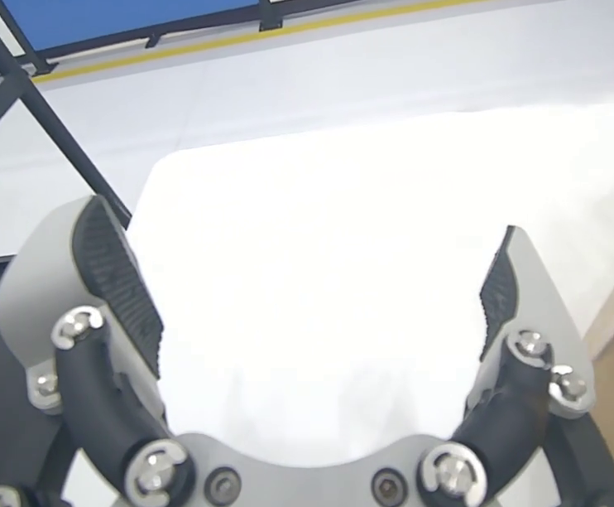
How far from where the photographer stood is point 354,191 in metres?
0.374

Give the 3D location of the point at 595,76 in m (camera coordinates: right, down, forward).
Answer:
(1.064, -0.645, 1.354)

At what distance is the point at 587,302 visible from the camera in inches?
10.75

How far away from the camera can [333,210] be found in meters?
0.366

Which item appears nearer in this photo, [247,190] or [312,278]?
[312,278]

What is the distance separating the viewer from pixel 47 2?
1926 millimetres

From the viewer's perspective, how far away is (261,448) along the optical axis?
0.262 meters

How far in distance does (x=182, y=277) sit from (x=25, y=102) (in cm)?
35.6

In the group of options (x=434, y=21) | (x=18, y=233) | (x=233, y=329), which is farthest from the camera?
(x=434, y=21)

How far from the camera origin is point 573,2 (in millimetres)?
1659

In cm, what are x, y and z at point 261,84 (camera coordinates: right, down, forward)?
(-20.6, -76.2, 171.5)

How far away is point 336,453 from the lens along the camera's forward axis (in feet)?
0.830

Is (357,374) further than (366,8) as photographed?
No

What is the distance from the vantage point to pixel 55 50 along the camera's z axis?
214.4cm

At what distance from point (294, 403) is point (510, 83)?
1561 mm

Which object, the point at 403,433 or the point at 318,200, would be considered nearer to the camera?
the point at 403,433

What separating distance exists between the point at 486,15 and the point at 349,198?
74.71 inches

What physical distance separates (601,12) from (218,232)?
2108mm

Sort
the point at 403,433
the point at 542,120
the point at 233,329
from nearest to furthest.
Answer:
the point at 403,433, the point at 233,329, the point at 542,120

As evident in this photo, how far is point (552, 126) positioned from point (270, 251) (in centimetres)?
30.2

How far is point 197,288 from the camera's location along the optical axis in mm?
344

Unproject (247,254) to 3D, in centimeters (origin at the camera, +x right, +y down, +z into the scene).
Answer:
(-5.3, 0.1, 35.6)

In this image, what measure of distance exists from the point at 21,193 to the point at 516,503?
1.820m
